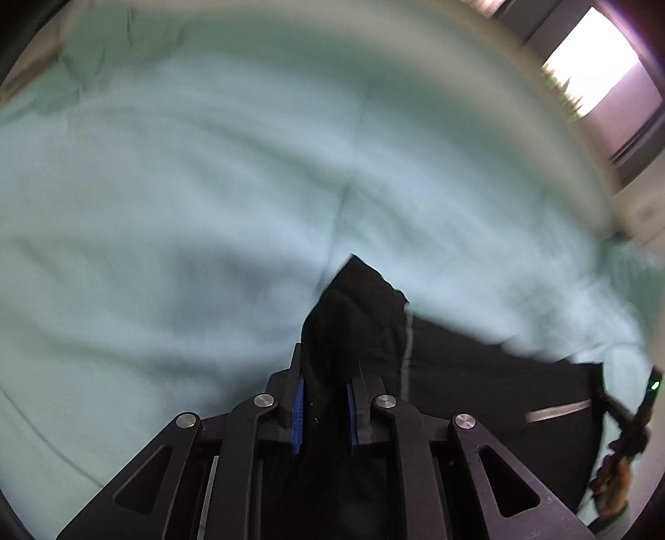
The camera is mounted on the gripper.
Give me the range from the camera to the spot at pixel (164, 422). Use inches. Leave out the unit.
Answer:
4.6
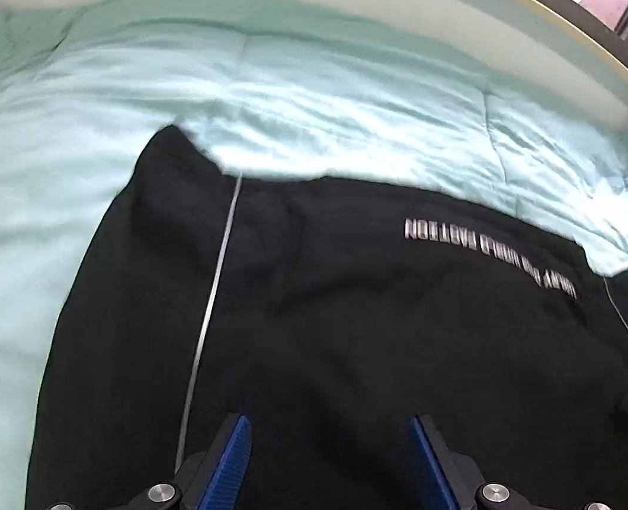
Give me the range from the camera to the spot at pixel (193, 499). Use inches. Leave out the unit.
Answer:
2.5
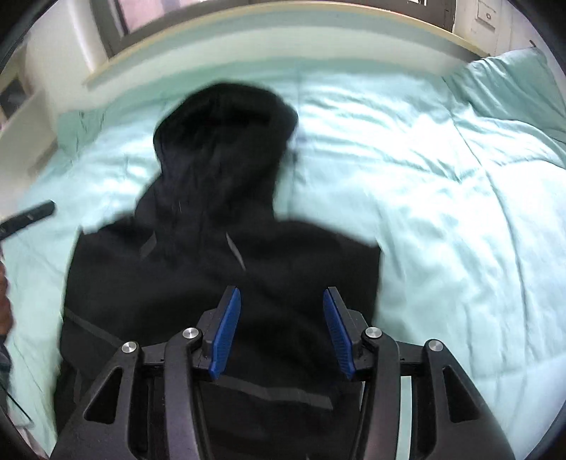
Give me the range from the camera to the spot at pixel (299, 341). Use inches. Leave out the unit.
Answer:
8.1
